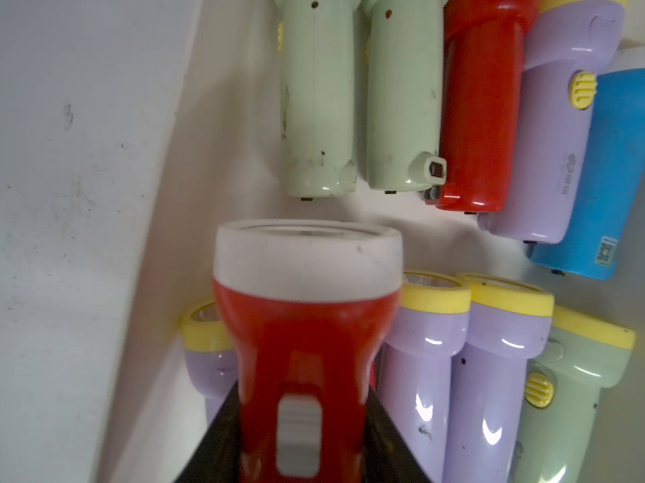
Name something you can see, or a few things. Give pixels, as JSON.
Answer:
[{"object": "red flashlight", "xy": [304, 331]}]

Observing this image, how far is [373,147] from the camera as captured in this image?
0.136 m

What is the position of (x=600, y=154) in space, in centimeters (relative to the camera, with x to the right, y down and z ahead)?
(14.8, -4.4, 15.8)

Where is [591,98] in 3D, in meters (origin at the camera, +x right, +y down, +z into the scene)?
(0.134, -0.068, 0.147)

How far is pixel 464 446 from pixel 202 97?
0.740 feet

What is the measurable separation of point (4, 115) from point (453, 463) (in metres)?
0.288

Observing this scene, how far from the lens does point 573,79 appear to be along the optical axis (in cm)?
14.6

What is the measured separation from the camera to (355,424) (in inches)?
2.64

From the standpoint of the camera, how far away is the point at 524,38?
151 millimetres

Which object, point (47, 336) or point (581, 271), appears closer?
point (47, 336)

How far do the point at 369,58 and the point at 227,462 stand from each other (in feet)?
0.542

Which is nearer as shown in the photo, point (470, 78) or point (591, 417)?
point (470, 78)

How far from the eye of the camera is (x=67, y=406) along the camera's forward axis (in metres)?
0.137

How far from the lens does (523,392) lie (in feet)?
0.527

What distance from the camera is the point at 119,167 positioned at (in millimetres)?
136

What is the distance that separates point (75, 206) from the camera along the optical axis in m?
0.133

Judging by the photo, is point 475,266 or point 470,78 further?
point 475,266

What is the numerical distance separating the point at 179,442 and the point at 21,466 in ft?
0.267
